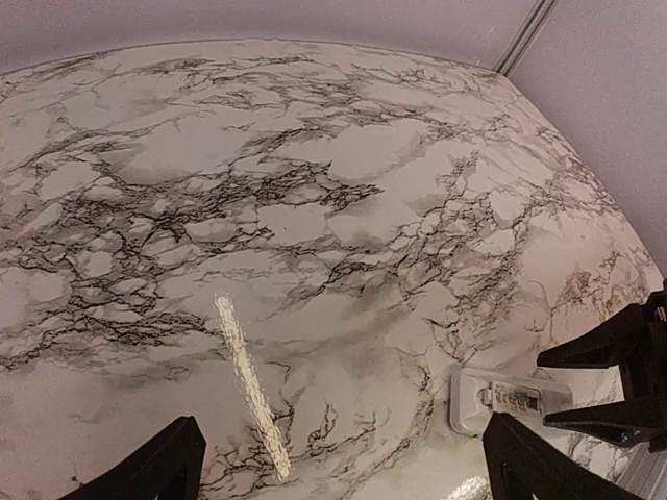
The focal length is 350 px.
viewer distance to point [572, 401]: 0.249m.
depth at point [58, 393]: 0.159m.
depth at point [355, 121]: 0.388m.
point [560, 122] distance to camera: 0.652m.
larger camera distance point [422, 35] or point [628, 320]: Point [422, 35].
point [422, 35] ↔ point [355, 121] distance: 0.377m.
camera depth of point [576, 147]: 0.624m.
